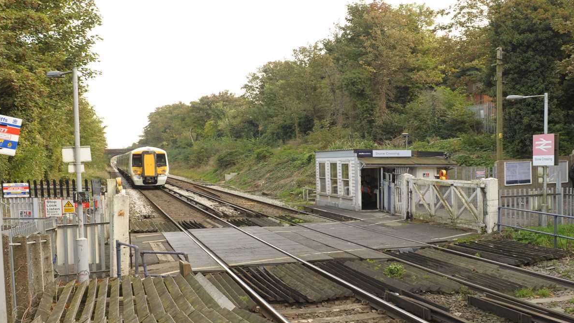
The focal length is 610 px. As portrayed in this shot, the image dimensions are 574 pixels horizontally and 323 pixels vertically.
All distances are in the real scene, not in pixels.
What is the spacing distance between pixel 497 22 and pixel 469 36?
390cm

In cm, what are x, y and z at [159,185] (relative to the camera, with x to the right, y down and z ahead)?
(-990, 187, 4719)

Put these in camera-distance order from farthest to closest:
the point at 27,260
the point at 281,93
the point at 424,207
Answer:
the point at 281,93, the point at 424,207, the point at 27,260

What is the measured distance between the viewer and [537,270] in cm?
1246

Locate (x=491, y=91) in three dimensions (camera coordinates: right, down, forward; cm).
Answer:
(1160, -397, 3429)

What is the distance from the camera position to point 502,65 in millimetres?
29397

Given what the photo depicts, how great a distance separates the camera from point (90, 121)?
57957 millimetres

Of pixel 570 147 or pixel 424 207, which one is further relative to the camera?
pixel 570 147

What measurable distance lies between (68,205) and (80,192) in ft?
1.24

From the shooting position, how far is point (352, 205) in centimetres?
2576

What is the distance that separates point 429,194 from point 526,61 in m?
15.6

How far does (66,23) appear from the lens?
26.5m

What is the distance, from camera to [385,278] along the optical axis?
37.6 feet

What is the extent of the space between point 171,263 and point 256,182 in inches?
1293

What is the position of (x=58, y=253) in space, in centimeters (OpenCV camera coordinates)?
(-501, 202, 1328)

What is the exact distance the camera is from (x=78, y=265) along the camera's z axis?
12.4m

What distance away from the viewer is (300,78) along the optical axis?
176ft

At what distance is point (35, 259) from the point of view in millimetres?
8531

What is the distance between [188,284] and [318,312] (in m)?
2.40

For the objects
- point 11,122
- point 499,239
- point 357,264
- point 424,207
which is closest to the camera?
point 11,122

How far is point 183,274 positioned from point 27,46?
13364 millimetres

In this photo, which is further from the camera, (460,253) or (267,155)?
(267,155)

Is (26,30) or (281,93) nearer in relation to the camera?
(26,30)
